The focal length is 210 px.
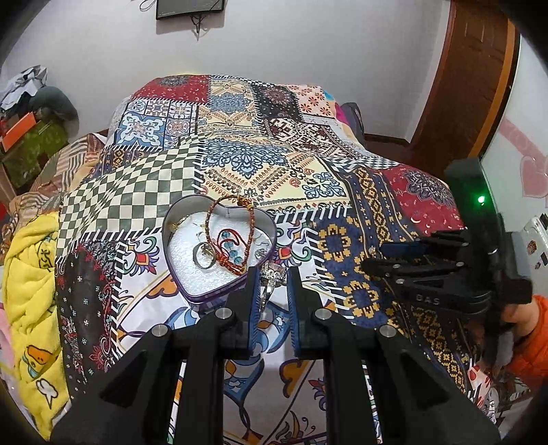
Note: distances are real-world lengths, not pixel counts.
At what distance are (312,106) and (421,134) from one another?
1.71 meters

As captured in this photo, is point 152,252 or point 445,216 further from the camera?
point 445,216

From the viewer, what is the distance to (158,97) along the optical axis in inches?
17.75

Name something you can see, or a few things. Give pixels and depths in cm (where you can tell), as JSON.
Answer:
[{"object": "yellow blanket", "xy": [31, 291]}, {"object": "red-gold beaded bracelet", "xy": [226, 205]}, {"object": "silver ring", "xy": [202, 257]}, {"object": "silver jeweled bangle", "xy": [271, 281]}, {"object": "wooden door", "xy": [469, 86]}, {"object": "purple heart-shaped tin", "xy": [192, 293], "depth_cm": 13.5}]

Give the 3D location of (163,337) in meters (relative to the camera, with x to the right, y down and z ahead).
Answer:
(-0.041, 0.043, 0.060)

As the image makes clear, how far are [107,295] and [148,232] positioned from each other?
79mm

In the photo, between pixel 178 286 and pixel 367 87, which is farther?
pixel 367 87

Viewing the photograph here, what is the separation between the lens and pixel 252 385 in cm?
11.3

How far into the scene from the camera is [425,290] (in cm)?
12.1

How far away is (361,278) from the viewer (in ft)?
0.65

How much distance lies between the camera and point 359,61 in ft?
3.76

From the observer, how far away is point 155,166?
0.23 meters

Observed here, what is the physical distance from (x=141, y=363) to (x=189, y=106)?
612 mm

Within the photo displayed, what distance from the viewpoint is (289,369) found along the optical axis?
0.419 ft

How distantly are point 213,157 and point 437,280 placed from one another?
0.865 feet

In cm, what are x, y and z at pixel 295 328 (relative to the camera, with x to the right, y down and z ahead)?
(0.8, 4.3, 7.5)

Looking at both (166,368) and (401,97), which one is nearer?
(166,368)

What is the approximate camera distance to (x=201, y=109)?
506mm
